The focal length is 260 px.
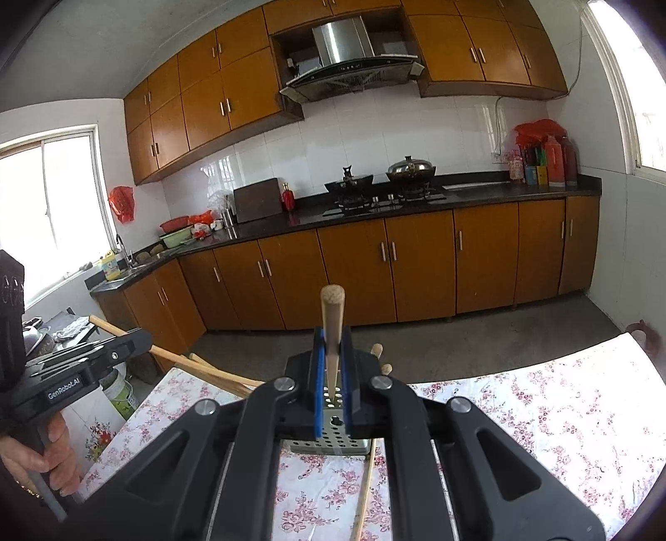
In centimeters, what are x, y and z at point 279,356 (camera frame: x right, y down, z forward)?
(-33.7, 54.4, 155.9)

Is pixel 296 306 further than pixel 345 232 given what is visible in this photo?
Yes

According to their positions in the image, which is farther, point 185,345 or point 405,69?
point 185,345

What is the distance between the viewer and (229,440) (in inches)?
2.49

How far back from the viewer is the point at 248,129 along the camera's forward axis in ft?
4.98

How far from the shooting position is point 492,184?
1.49 m

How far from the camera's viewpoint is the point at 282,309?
1665 mm

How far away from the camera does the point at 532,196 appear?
105.4 cm

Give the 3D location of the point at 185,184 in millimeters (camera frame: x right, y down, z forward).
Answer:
(-1409, -836, 2064)

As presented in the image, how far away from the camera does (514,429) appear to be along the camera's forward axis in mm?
263

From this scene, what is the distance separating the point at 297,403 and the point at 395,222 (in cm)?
129.9

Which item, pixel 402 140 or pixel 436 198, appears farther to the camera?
pixel 402 140

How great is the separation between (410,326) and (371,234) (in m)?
0.65

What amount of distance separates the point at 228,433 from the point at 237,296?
175.4 centimetres

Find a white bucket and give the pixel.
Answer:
[119, 393]

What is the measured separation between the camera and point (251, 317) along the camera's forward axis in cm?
175.3

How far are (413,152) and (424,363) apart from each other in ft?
4.53

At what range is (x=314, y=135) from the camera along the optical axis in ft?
5.56
